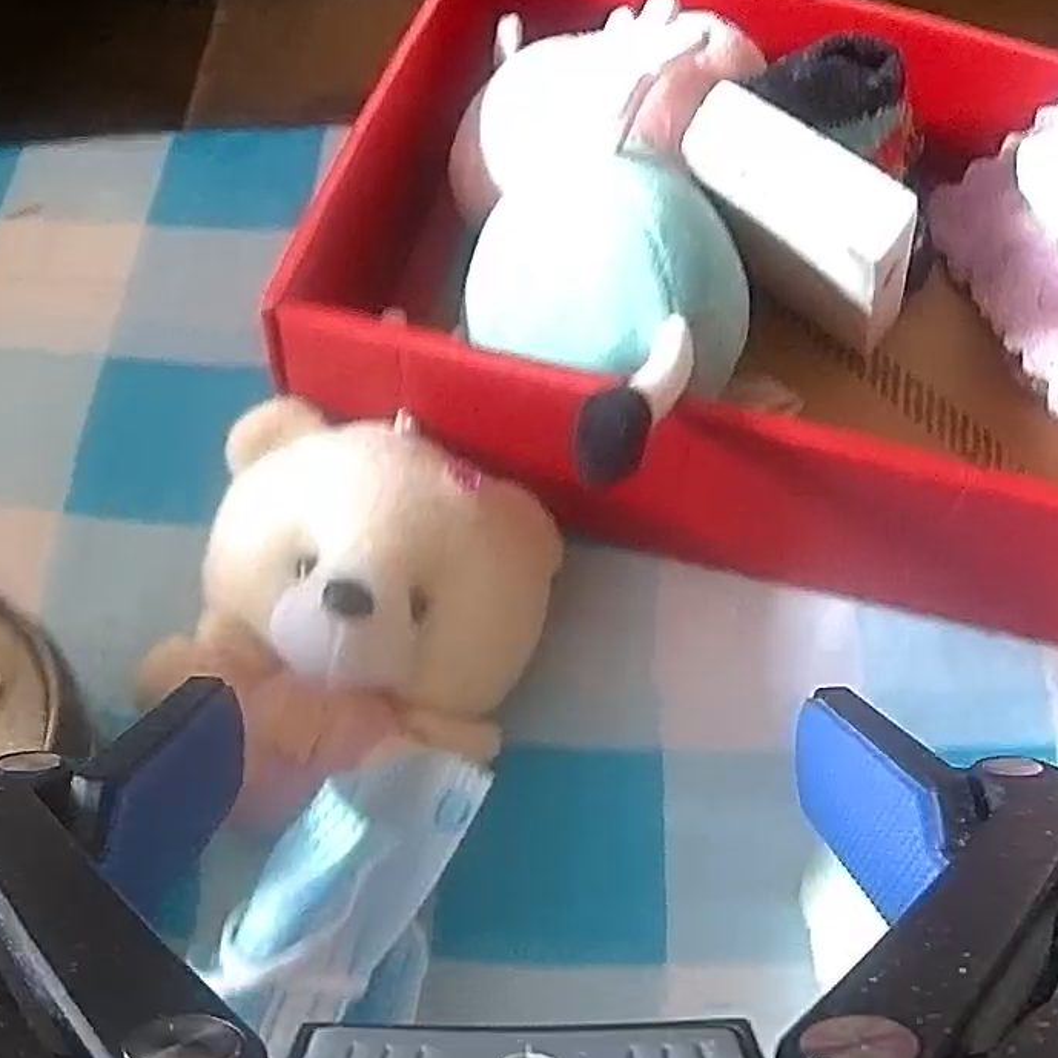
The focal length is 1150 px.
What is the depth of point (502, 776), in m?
0.272
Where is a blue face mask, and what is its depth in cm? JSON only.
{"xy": [347, 866], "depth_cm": 19.3}
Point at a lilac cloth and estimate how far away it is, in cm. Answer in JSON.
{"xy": [1023, 267], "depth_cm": 32.4}
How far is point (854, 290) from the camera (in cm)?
28.7
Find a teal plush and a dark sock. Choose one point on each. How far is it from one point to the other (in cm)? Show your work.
Teal plush: at (624, 267), depth ≈ 26.5 cm
Dark sock: at (854, 83), depth ≈ 30.7 cm
Gap in the image plane ≈ 9.4 cm
Depth gap = 30.7 − 26.5 = 4.2 cm
Straight-line distance = √(gap in the image plane² + depth gap²) = √(9.4² + 4.2²) = 10.3 cm
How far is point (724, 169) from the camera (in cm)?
27.2
